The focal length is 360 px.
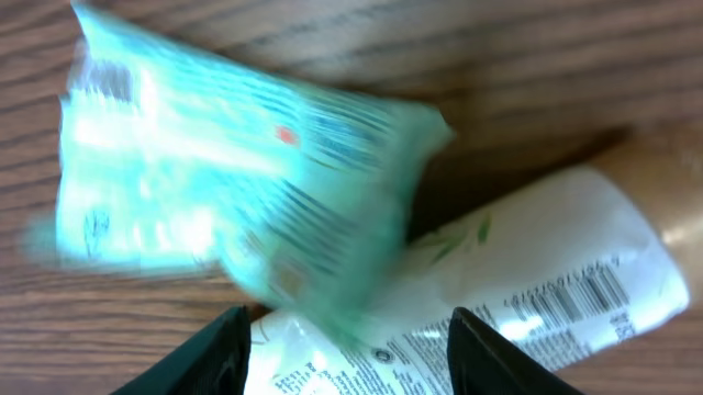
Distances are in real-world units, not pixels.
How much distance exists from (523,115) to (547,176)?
2.4 centimetres

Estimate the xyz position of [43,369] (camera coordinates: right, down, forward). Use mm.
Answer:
(-164, 93, 191)

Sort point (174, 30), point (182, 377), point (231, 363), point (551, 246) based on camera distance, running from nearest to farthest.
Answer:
1. point (182, 377)
2. point (231, 363)
3. point (551, 246)
4. point (174, 30)

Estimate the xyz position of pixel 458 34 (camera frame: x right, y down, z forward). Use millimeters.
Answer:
(36, -53, 116)

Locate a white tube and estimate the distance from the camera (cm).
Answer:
(527, 296), 10.1 cm

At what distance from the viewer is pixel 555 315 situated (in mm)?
100

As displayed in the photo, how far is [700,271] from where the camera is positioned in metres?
0.098

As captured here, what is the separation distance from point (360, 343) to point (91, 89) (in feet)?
0.429

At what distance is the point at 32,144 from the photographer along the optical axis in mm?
145

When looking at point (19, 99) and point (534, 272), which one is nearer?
point (534, 272)

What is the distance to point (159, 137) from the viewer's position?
12.5 centimetres

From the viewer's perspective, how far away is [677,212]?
0.310ft

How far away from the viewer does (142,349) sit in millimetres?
178

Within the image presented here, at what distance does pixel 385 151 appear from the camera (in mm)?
120

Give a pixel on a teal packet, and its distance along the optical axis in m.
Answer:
[220, 165], 0.124 m

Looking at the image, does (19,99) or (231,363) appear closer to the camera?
(231,363)

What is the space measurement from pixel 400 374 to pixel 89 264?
0.147 metres

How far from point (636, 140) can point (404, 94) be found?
8.0 cm

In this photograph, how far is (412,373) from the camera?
118 millimetres
